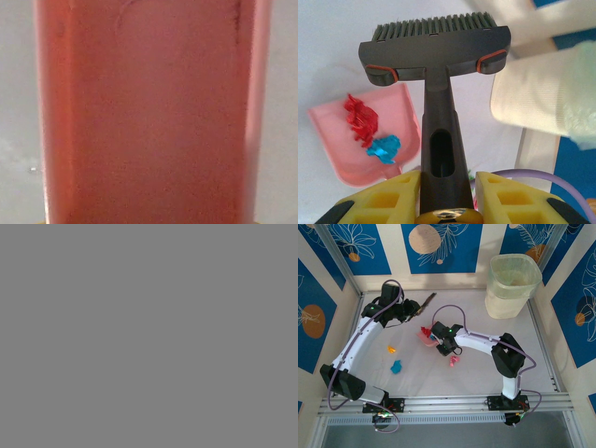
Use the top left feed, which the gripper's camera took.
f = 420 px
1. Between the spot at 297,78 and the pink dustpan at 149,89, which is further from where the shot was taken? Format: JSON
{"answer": "spot at 297,78"}
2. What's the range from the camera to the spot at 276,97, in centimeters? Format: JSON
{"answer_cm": 13.8}
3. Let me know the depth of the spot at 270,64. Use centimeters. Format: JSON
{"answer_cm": 13.5}
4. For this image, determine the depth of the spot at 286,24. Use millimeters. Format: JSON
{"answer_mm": 131}
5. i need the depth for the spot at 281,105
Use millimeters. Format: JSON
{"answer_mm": 139}
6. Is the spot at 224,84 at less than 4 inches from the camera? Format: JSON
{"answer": true}
